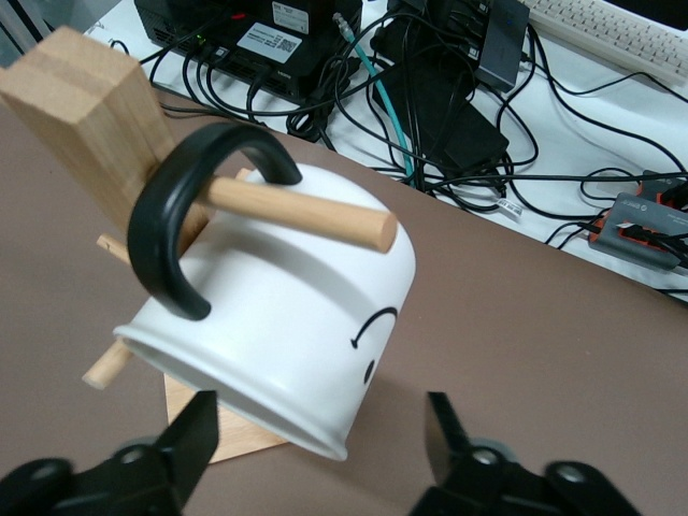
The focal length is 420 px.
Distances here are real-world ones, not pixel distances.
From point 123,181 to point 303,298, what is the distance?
0.205 feet

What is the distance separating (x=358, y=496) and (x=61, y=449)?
0.265 m

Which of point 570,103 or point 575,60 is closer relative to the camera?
point 570,103

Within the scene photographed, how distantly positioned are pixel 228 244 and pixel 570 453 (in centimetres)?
40.4

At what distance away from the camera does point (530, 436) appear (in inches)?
15.62

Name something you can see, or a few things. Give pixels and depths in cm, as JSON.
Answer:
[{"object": "upright post", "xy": [81, 102], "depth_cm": 9.9}, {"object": "wooden peg", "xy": [306, 213], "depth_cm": 10.1}]

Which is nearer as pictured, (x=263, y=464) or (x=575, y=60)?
(x=263, y=464)

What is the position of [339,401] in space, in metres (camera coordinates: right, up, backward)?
(-0.003, -0.045, -0.136)

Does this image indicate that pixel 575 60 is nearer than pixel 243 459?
No

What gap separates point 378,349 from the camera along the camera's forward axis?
15.4cm

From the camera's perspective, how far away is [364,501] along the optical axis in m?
0.364

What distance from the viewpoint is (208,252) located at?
0.139 meters

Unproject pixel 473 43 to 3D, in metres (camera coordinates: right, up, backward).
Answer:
(0.174, 0.303, -0.572)

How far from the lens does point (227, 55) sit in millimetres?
543

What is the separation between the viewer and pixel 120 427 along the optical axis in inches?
14.78

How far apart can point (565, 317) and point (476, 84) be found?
0.345 meters

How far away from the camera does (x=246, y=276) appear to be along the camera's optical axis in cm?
13.2

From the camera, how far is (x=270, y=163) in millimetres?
133
